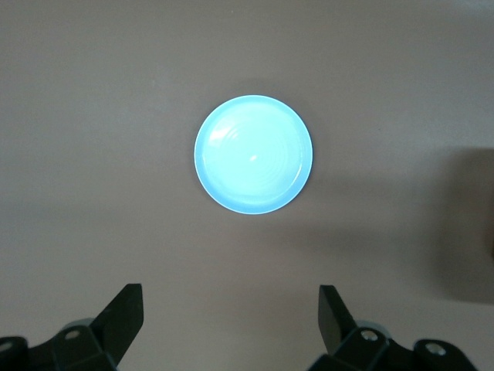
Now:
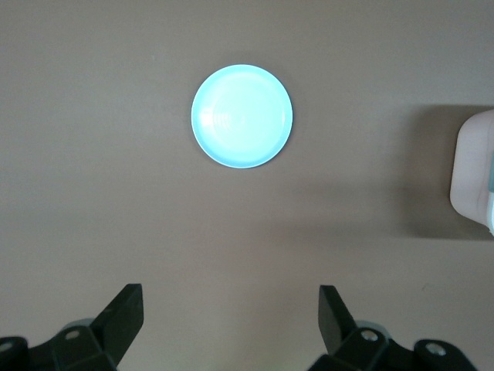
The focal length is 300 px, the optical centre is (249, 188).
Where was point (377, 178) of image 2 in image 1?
[408, 230]
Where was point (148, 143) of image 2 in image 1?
[144, 179]
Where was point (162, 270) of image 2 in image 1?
[155, 323]
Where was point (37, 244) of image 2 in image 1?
[15, 287]
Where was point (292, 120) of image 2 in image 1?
[312, 158]
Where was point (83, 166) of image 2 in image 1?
[71, 202]
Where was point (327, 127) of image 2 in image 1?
[352, 169]
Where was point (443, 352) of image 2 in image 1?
on the gripper
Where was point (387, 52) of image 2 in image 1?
[425, 85]
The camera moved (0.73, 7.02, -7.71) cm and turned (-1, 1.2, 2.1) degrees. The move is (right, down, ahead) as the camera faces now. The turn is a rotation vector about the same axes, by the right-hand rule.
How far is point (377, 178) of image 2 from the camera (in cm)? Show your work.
Match in image 1: (408, 230)
Lens distortion: small
Without the rotation = (408, 230) rotated by (1, -1.2, -2.1) degrees = (401, 219)
Shift in y = 219 − 178 = 41 px
Pixels from centre = 219 − 188 = 31 px
Depth = (focal length × move down − pixels from centre × move ahead) ÷ shift = (300 × 7.02 − 31 × (-7.71)) ÷ 41 = (2106 − (-239.01)) ÷ 41 = 2345.01 ÷ 41 = 57.2 cm
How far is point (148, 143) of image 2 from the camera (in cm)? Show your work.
Match in image 1: (144, 179)
Lens distortion: small
Without the rotation = (144, 179) rotated by (1, -1.2, -2.1) degrees = (136, 178)
Shift in y = 178 − 143 = 35 px
Pixels from centre = 178 − 188 = -10 px
Depth = (focal length × move down − pixels from centre × move ahead) ÷ shift = (300 × 7.02 − (-10) × (-7.71)) ÷ 35 = (2106 − 77.1) ÷ 35 = 2028.9 ÷ 35 = 58.0 cm
